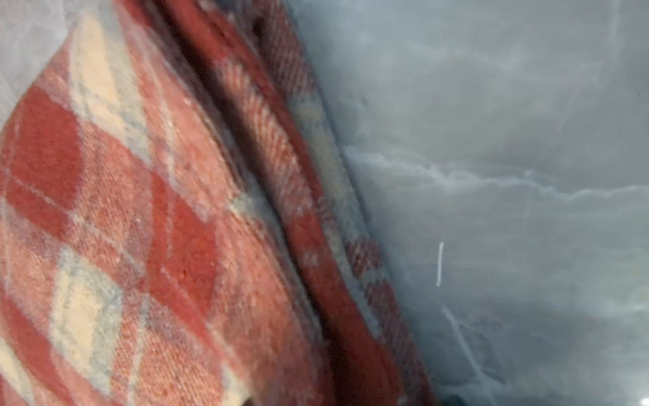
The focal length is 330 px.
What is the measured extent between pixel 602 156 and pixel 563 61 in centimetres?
2.2

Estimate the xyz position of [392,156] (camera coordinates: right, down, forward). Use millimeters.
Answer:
(20, -12, 95)

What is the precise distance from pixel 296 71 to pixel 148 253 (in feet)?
0.246

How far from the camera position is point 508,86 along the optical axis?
0.078 metres

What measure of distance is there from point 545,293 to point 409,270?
35 mm

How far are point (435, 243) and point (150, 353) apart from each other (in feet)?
0.348

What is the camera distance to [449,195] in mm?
88

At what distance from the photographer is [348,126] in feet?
0.332

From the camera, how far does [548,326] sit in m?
0.078

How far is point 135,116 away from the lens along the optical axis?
108mm

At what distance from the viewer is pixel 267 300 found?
0.083m

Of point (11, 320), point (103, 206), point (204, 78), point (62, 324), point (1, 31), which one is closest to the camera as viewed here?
point (204, 78)

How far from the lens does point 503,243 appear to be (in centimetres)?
8.2

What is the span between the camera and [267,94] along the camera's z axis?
3.47 inches

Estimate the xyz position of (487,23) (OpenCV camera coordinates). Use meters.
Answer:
(0.040, -0.040, 0.080)

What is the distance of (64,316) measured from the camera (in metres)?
0.146

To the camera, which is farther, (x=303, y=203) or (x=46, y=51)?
(x=46, y=51)

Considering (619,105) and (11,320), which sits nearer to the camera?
(619,105)

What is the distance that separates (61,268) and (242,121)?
0.109 meters

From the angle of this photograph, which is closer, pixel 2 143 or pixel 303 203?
pixel 303 203

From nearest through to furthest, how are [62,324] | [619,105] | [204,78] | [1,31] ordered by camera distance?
[619,105]
[204,78]
[62,324]
[1,31]

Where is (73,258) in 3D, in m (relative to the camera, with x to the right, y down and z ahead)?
(-0.097, 0.021, 0.138)
